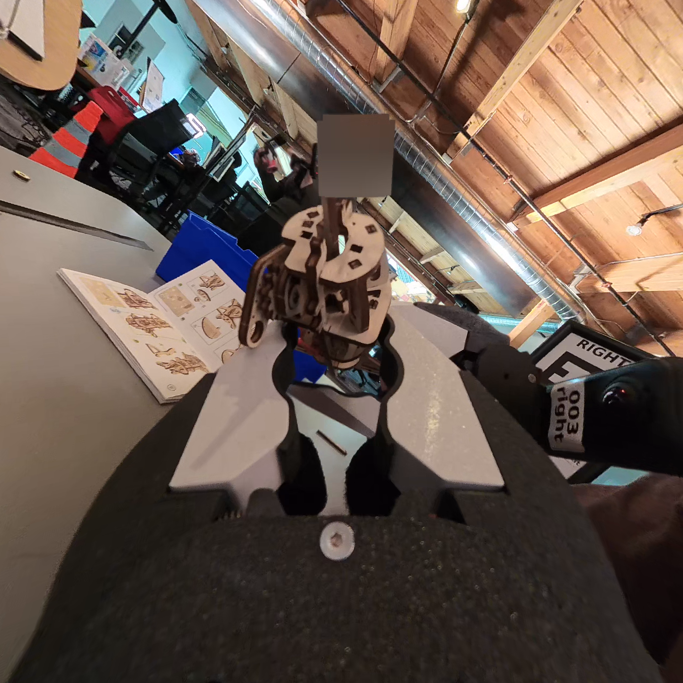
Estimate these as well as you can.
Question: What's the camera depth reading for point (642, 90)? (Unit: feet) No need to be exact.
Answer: 7

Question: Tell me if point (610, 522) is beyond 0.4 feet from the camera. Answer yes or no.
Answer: Yes

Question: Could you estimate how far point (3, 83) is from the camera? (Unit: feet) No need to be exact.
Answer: 11

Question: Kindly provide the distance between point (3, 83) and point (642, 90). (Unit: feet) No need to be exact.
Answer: 21

